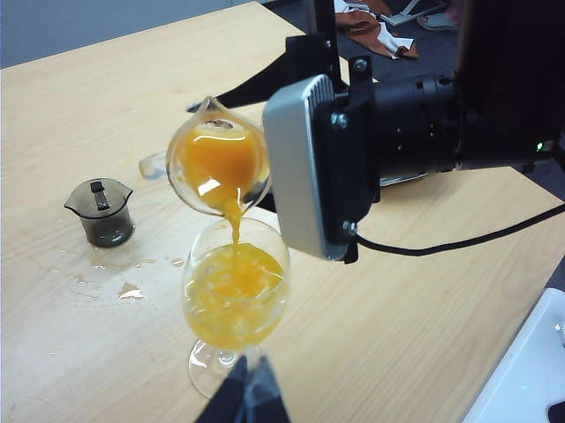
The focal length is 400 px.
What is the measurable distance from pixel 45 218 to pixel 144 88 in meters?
0.29

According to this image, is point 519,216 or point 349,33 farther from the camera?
point 349,33

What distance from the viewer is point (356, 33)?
267.7 centimetres

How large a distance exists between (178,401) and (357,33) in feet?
8.96

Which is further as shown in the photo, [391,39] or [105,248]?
[391,39]

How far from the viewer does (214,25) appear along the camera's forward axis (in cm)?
84.0

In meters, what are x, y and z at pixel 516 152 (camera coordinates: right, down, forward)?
(0.122, -0.032, 0.218)

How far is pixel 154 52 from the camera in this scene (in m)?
0.74

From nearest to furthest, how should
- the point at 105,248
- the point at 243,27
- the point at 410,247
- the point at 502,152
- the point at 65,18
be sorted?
the point at 502,152 < the point at 105,248 < the point at 410,247 < the point at 65,18 < the point at 243,27

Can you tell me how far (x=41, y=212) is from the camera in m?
0.49

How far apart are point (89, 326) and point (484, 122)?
40.3 cm

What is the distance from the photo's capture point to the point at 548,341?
1.589ft

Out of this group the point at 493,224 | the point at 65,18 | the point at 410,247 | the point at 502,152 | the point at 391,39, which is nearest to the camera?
the point at 502,152

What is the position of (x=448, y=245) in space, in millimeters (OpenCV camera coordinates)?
(208, 43, 527)

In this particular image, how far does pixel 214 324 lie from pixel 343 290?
248 mm

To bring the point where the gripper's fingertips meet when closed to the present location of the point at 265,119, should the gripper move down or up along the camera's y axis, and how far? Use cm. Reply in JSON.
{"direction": "up", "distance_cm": 7.6}

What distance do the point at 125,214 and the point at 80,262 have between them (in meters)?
0.07

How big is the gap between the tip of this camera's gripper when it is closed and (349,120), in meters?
0.10

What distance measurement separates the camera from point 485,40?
0.19 metres

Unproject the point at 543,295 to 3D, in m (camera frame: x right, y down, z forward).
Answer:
(0.330, 0.108, 0.525)

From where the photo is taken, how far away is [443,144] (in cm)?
22.2

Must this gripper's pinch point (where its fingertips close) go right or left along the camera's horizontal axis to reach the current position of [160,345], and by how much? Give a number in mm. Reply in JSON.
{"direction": "left", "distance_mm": 123}

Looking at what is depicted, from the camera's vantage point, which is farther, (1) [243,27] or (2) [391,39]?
(2) [391,39]

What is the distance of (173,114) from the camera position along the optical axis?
0.64m

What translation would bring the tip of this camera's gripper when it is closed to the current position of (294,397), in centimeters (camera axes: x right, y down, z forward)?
(1.4, 14.7, 30.5)

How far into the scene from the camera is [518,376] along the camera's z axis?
450mm

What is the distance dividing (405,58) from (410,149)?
2.59m
